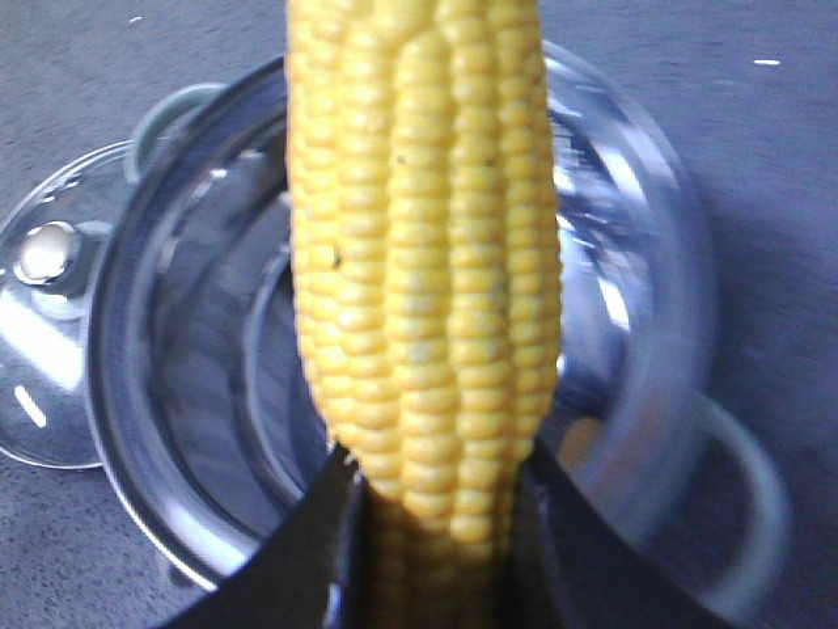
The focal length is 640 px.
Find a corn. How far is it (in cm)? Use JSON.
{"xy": [422, 264], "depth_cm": 8.9}
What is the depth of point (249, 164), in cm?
30.4
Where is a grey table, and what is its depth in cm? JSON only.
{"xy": [79, 79], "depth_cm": 53.6}
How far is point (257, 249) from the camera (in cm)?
32.0
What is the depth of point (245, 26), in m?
0.52
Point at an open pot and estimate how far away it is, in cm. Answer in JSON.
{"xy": [210, 328], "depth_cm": 30.1}
